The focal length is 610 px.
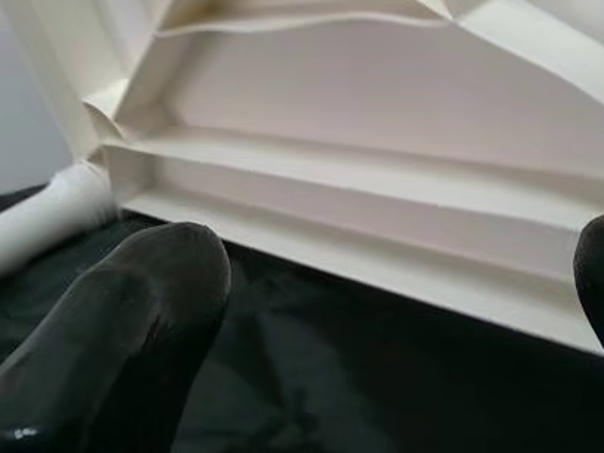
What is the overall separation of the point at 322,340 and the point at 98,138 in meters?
0.248

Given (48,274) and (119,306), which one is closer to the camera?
(119,306)

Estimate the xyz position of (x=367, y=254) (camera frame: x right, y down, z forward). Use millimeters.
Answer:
(37, 15, 333)

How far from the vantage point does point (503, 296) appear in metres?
0.273

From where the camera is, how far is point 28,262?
1.521ft

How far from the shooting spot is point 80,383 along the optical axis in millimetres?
60

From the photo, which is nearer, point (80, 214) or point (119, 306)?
point (119, 306)

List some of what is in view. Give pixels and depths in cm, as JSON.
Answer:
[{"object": "ribbed underside", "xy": [466, 144], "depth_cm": 25.0}]

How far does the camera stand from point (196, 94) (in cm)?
38.0

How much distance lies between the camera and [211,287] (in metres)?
0.089

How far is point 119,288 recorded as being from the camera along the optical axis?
71 millimetres

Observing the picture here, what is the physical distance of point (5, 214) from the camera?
0.460 metres

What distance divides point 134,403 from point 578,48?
0.179 meters

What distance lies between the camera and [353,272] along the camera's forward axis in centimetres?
32.6

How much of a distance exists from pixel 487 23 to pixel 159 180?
32.9 centimetres

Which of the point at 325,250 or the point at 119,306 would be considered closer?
the point at 119,306

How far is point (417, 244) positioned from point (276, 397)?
11.3 centimetres

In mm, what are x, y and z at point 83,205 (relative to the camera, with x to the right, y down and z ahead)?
(-163, -16, 468)
